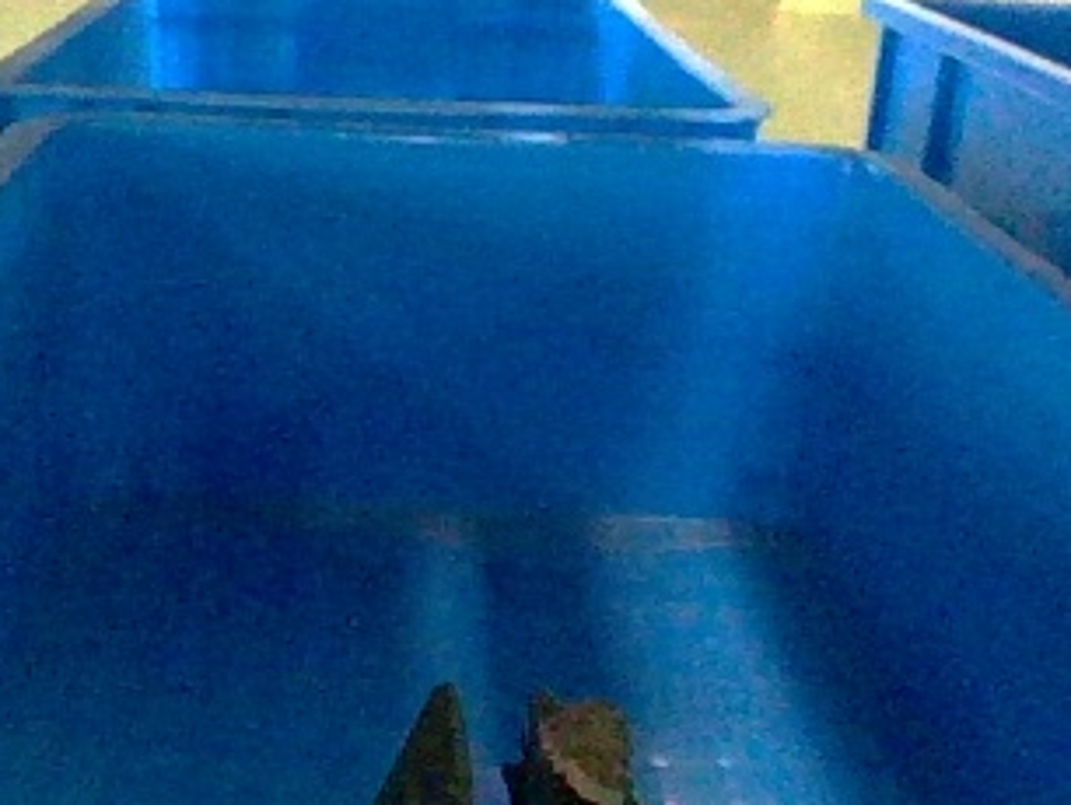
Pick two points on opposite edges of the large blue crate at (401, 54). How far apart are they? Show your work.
Actual size ~ 32.2 cm
Edge pixels: (19, 49), (698, 59)
Apparent size = sqrt((698 - 19)**2 + (59 - 49)**2) = 679 px
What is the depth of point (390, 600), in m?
0.522
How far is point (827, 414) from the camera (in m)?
0.529
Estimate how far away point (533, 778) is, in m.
0.092
